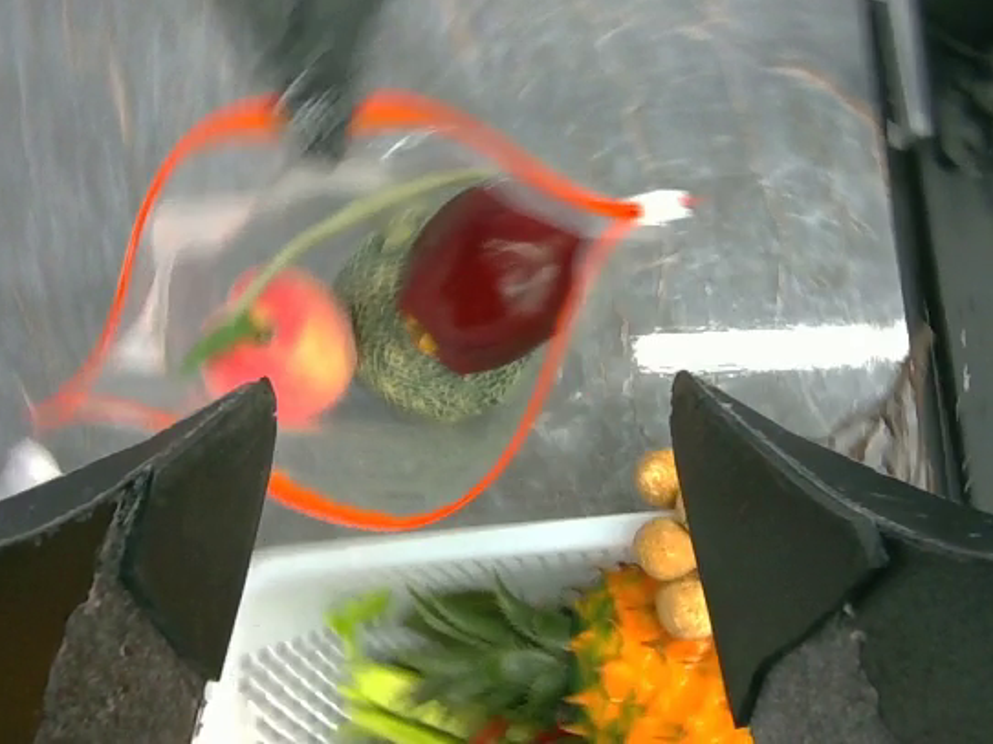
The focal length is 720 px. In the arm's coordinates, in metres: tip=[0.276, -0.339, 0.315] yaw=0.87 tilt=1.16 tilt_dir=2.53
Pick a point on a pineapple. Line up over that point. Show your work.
Pineapple: at (592, 669)
Going straight down, the gripper lands at: (579, 467)
Gap right in the image ~ 0.010 m
Gap up in the image ~ -0.094 m
Image right, in the arm's axes = (cos(yaw), sin(yaw)) = (cos(0.87), sin(0.87)) = (0.645, 0.764)
Image up, in the arm's axes = (-sin(yaw), cos(yaw)) = (-0.764, 0.645)
Move = gap right * image right + gap up * image up = 0.010 * (0.645, 0.764) + (-0.094) * (-0.764, 0.645) = (0.078, -0.053) m
Goal = tip + move = (0.276, -0.339) + (0.078, -0.053) = (0.354, -0.392) m
Length of the move = sqrt(0.078**2 + (-0.053)**2) = 0.094 m
Lined up before moving (within 0.02 m)? 0.094 >= 0.02, so no
